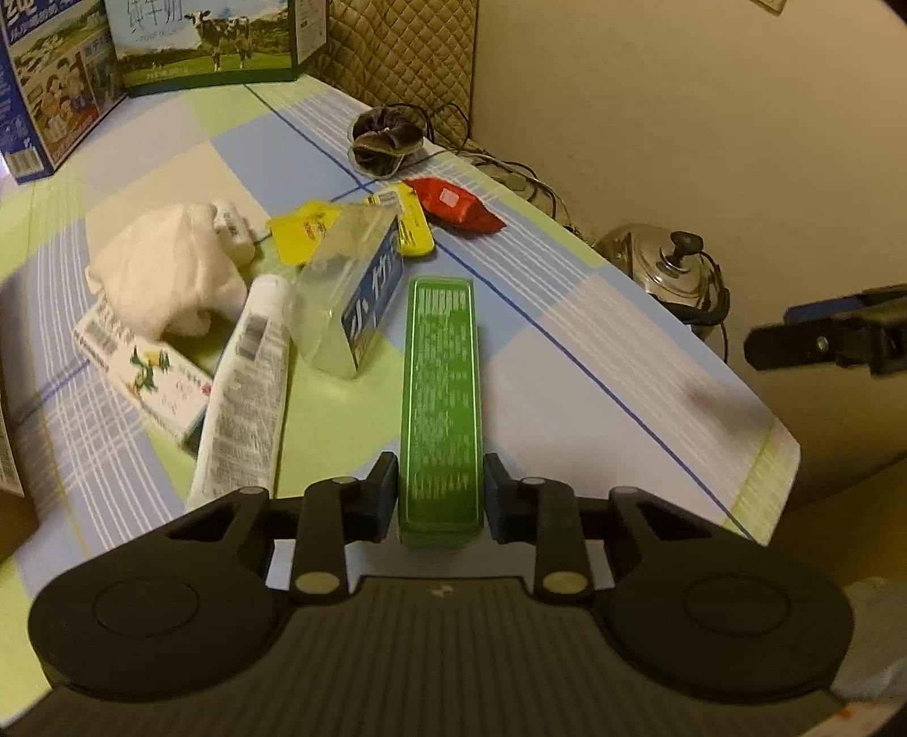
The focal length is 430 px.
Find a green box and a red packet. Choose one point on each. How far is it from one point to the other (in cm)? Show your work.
Green box: pixel (441, 392), depth ≈ 16.1 cm
Red packet: pixel (460, 207), depth ≈ 26.5 cm
Offset across the image ≈ 11.2 cm
Depth offset = 26.5 - 16.1 = 10.4 cm
Straight-line distance = sqrt(offset across the image^2 + depth offset^2) = sqrt(11.2^2 + 10.4^2) = 15.3 cm
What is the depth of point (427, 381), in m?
0.16
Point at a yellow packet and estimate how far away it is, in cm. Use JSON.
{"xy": [306, 230], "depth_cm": 25.1}
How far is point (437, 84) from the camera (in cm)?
73.3
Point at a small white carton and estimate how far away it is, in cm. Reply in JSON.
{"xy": [147, 380], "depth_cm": 18.5}
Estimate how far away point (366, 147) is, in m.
0.29
